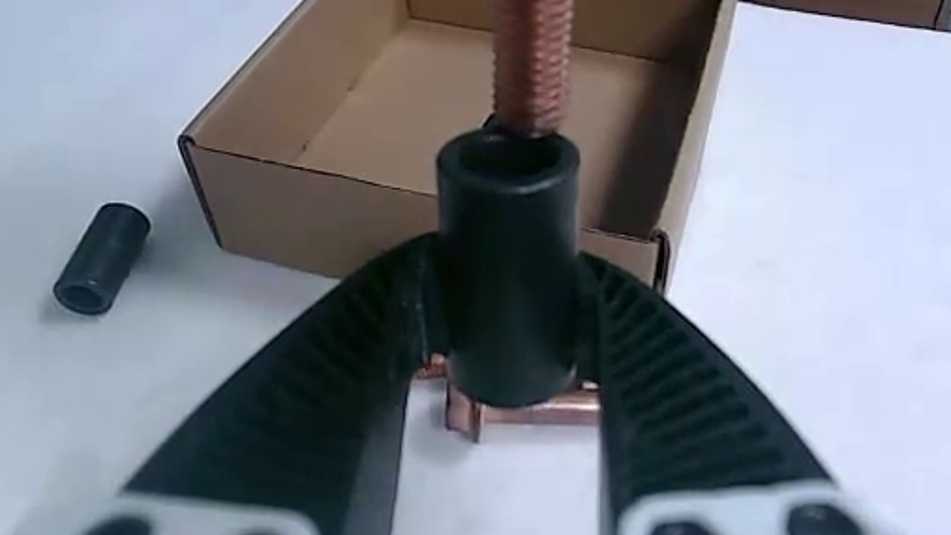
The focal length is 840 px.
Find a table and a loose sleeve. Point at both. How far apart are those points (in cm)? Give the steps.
Table: at (912, 254), depth ≈ 29.8 cm
Loose sleeve: at (102, 254), depth ≈ 27.5 cm
Gap in the image plane ≈ 27.3 cm
Depth gap = 29.8 − 27.5 = 2.3 cm
Distance = √(gap in the image plane² + depth gap²) = √(27.3² + 2.3²) = 27.4 cm
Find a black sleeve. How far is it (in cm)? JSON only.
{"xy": [511, 228], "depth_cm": 11.6}
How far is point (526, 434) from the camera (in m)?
0.240
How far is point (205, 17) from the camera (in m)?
0.418
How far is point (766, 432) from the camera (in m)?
0.093
